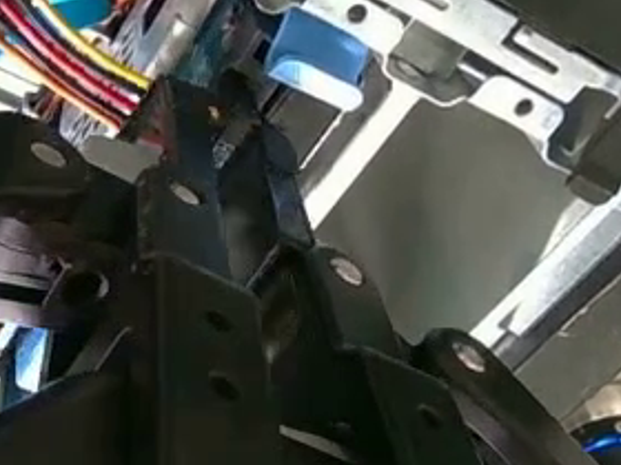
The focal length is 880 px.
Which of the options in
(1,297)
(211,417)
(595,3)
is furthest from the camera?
(595,3)

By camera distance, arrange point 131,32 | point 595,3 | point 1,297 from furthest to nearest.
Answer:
point 131,32
point 595,3
point 1,297

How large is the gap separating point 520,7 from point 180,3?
6.3 cm

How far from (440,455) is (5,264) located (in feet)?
0.174

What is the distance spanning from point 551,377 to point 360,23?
8.0cm

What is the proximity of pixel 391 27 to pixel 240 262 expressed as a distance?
4.6cm

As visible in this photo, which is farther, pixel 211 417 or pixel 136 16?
pixel 136 16

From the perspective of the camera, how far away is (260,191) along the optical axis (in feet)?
0.462

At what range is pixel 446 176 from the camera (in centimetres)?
24.6

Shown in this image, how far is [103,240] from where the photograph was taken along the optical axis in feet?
0.355

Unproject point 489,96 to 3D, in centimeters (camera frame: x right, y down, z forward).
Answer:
(3.0, -2.4, 15.8)

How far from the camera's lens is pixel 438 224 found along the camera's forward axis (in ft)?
0.793

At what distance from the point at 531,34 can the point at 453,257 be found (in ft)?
0.316

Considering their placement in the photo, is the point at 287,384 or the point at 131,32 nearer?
the point at 287,384

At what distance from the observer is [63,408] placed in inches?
3.08

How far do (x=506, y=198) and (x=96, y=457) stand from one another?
0.155 m

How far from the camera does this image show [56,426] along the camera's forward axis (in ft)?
0.249

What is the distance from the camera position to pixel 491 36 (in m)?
0.140

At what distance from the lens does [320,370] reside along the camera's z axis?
110 mm

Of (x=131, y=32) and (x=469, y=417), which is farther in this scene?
(x=131, y=32)

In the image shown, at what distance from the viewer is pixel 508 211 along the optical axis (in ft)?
0.693

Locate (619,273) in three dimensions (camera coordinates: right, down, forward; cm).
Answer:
(5.3, 0.7, 16.7)

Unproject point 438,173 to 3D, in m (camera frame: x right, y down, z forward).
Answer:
(0.034, -0.016, 0.250)
